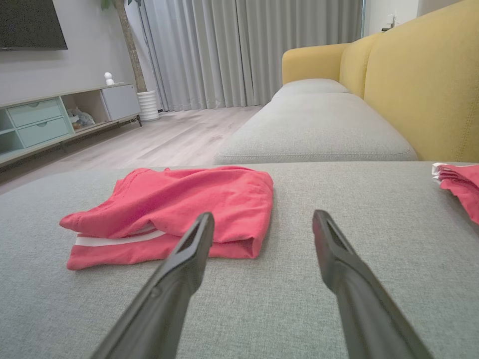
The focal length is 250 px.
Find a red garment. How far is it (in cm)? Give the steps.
Position in the image: (153, 206)
Endpoints: (59, 222), (271, 208)
Size in the image = √((271 - 59)² + (222 - 208)²) = 212 px
Physical size ≈ 21.6 cm
Distance = focal length × physical size / size in the image = 250 × 21.6 / 212 = 25.5 cm
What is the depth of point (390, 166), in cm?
41.5
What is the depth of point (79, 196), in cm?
40.8
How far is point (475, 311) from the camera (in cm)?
17.5
